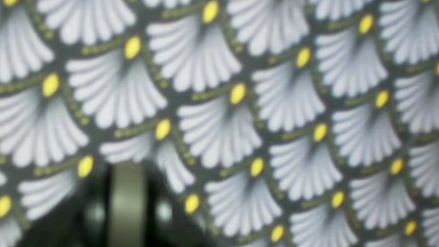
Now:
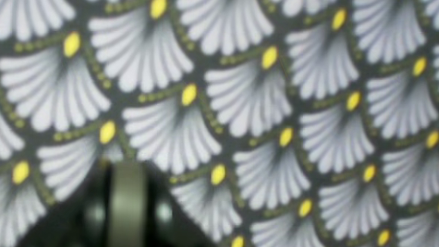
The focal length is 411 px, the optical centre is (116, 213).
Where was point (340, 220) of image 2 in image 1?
[311, 244]
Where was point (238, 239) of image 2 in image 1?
out of view
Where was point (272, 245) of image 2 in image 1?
out of view
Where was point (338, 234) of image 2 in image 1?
out of view
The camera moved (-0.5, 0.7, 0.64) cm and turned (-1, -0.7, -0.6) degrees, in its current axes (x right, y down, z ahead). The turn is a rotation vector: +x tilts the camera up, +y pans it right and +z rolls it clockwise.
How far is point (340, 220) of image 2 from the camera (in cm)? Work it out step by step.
Same point in image 1: (311, 244)
Lens distortion: small
With the camera's turn undone = (311, 244) rotated by (1, 0.7, 0.6) degrees = (317, 239)
Parallax in x = 317 - 340 = -23 px
Pixels from centre = 317 - 116 = 201 px
Depth = (focal length * move right - pixels from centre * move ahead) / parallax = (411 * (-0.5) - 201 * 0.64) / (-23) = (-205.5 - 128.64) / (-23) = -334.14 / (-23) = 14.5 cm
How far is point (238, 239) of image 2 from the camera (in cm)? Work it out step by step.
Same point in image 1: out of view, so can't triangulate
Depth by eye: about 13.3 cm
